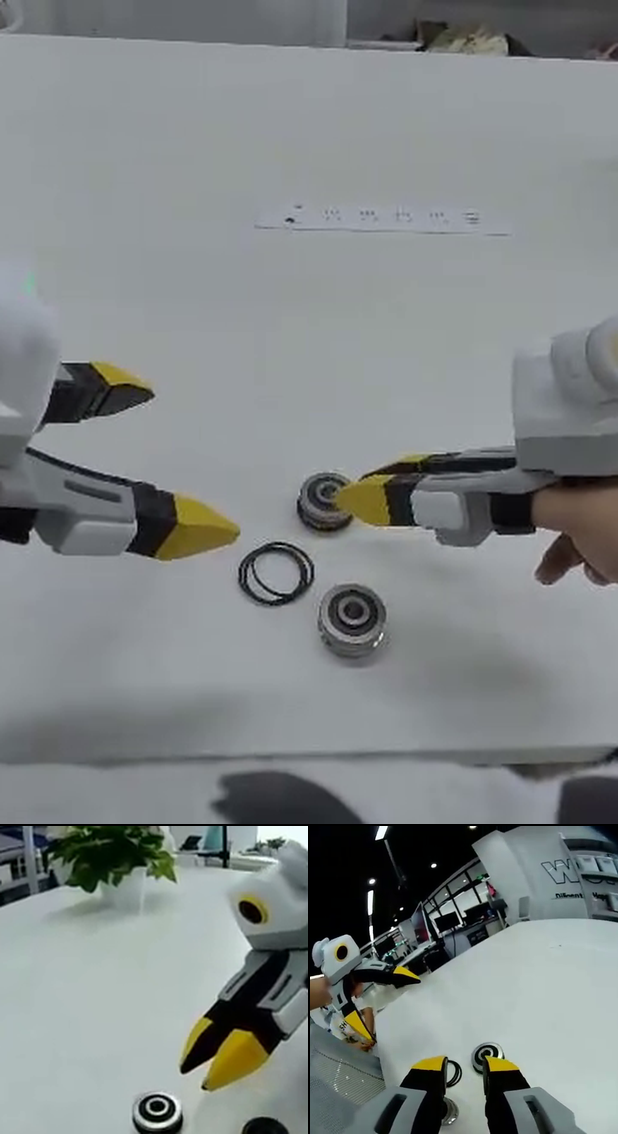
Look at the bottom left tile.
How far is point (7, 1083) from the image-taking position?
0.285 meters

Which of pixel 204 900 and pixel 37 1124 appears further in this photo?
pixel 204 900

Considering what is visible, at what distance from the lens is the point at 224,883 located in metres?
1.295

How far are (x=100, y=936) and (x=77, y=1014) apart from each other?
1.049 ft

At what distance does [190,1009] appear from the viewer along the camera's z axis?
0.403 meters

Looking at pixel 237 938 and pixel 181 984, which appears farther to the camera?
pixel 237 938

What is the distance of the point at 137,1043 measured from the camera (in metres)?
0.342

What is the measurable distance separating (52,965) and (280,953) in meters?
0.430

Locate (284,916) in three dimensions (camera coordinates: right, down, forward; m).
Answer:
(0.096, -0.049, 0.207)

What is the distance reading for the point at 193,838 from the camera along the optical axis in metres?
2.070

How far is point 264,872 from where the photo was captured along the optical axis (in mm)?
212

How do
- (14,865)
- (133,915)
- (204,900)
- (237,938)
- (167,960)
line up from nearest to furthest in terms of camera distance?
1. (167,960)
2. (237,938)
3. (133,915)
4. (204,900)
5. (14,865)

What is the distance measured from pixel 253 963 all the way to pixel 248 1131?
0.145 meters

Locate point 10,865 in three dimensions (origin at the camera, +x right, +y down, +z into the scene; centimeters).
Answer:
(-132.8, -110.3, 247.0)

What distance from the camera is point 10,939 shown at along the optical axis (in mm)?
719

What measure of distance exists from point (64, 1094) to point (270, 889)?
0.259m

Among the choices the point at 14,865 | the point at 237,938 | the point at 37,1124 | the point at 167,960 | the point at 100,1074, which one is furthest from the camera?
the point at 14,865

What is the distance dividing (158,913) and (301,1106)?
2.202ft

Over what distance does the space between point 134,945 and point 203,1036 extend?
0.408 m

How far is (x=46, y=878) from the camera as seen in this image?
2470mm

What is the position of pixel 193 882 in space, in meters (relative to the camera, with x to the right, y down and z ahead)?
(0.174, -0.445, 1.315)

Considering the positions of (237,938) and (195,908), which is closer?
(237,938)

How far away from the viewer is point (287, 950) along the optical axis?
233mm
